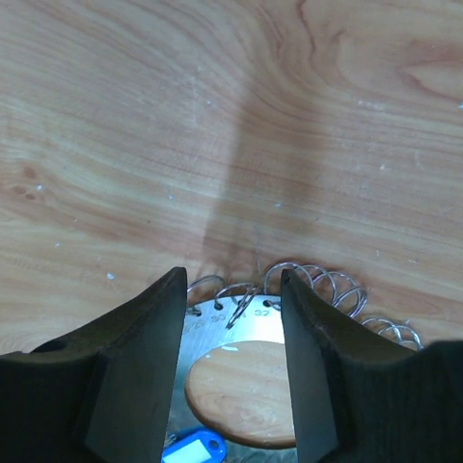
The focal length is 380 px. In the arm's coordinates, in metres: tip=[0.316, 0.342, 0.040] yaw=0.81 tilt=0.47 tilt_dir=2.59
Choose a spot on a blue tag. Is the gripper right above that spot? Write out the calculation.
Blue tag: pixel (204, 446)
Going straight down, the gripper lands at: (239, 252)
Gap right in the image ≈ -0.022 m
Gap up in the image ≈ -0.128 m
Image right, in the arm's axes = (cos(yaw), sin(yaw)) = (cos(0.81), sin(0.81)) = (0.689, 0.724)
Image up, in the arm's axes = (-sin(yaw), cos(yaw)) = (-0.724, 0.689)
Move = gap right · image right + gap up · image up = -0.022 · (0.689, 0.724) + (-0.128) · (-0.724, 0.689) = (0.078, -0.104) m
Target = tip + move = (0.316, 0.342) + (0.078, -0.104) = (0.394, 0.238) m
Length of the move = √(0.078² + (-0.104)²) = 0.130 m
Lined up (within 0.02 m)? 0.130 ≥ 0.02, so no
